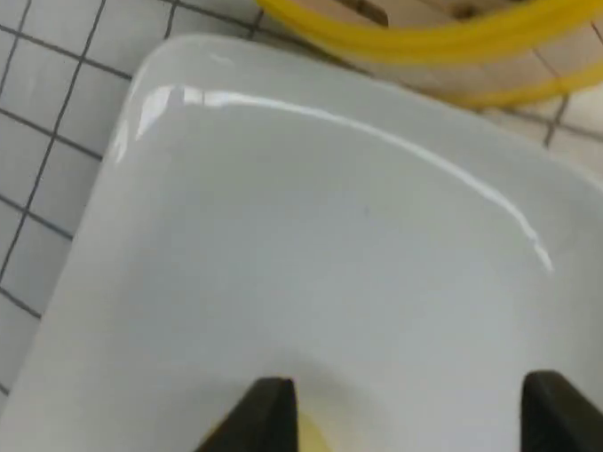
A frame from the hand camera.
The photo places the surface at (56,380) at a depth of 15 inches.
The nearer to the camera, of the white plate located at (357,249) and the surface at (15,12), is the white plate located at (357,249).
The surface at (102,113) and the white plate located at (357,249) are 7 inches apart.
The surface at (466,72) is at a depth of 10 inches.
